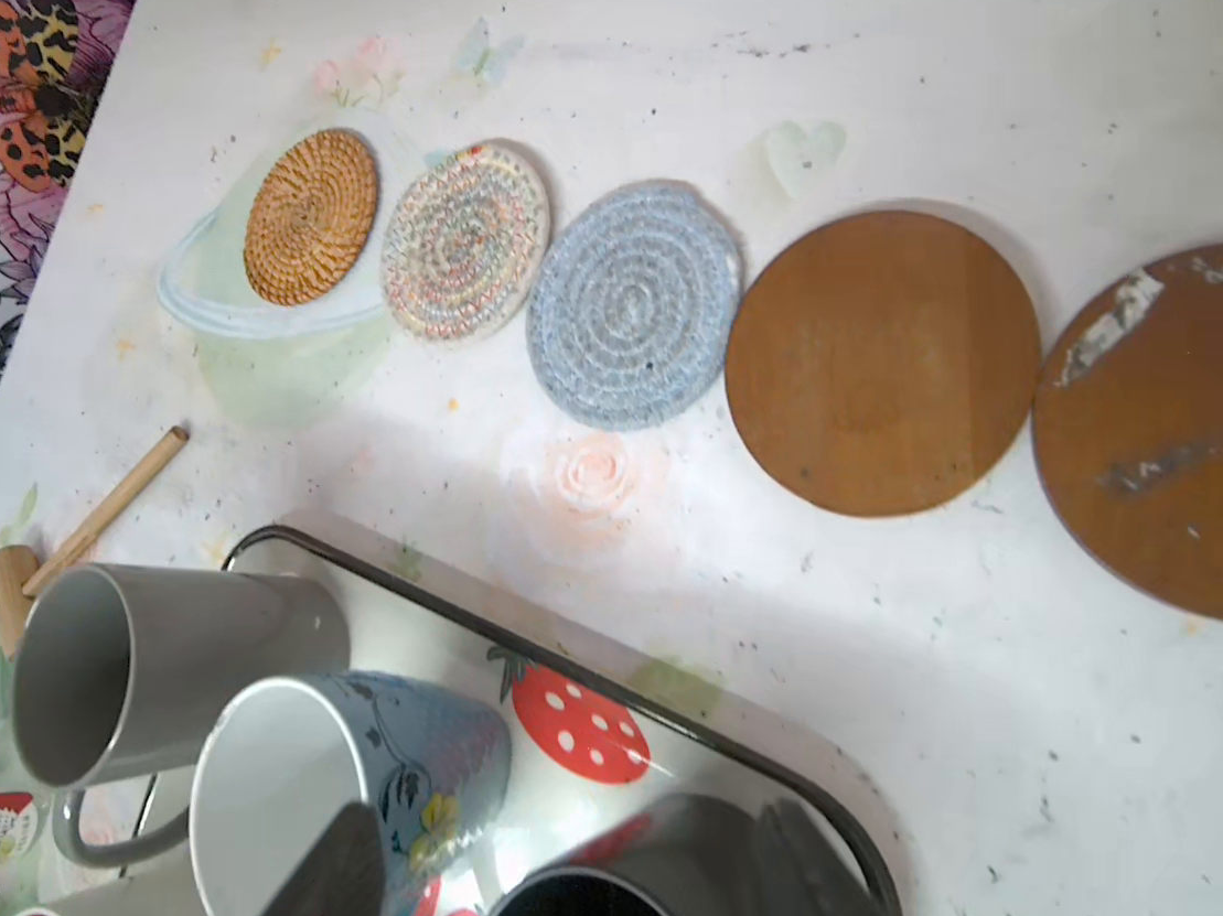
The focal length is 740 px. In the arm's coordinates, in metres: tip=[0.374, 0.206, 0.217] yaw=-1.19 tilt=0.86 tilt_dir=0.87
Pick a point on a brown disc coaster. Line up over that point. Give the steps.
Brown disc coaster: at (312, 213)
Spot straight below the gripper: (830, 707)
Gap right in the picture ≈ -0.279 m
Gap up in the picture ≈ 0.258 m
Picture right, in the arm's axes = (cos(yaw), sin(yaw)) = (cos(-1.19), sin(-1.19)) = (0.372, -0.928)
Picture up, in the arm's axes = (-sin(yaw), cos(yaw)) = (0.928, 0.372)
Move = gap right * picture right + gap up * picture up = -0.279 * (0.372, -0.928) + 0.258 * (0.928, 0.372) = (0.136, 0.355) m
Target = tip + move = (0.374, 0.206) + (0.136, 0.355) = (0.510, 0.561) m
Distance to move = sqrt(0.136^2 + 0.355^2) = 0.380 m
Lined up before the move (within 0.02 m)? 0.380 >= 0.02, so no
